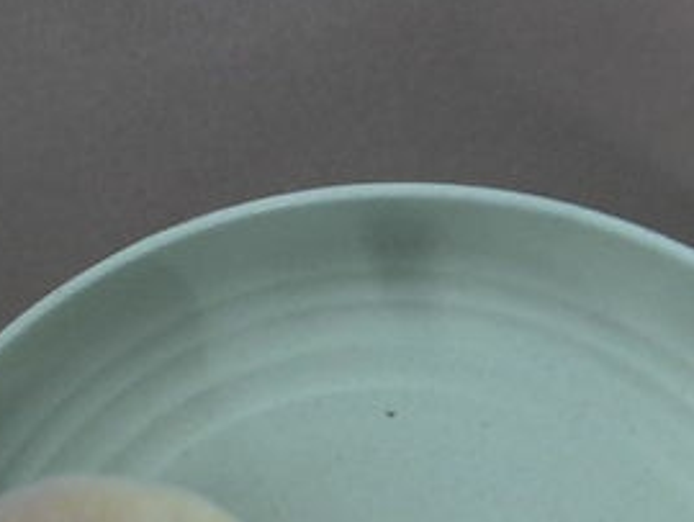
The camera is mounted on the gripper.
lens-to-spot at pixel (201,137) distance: 0.238 metres
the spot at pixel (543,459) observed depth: 0.237 metres
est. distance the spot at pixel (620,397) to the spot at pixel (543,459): 0.019 metres
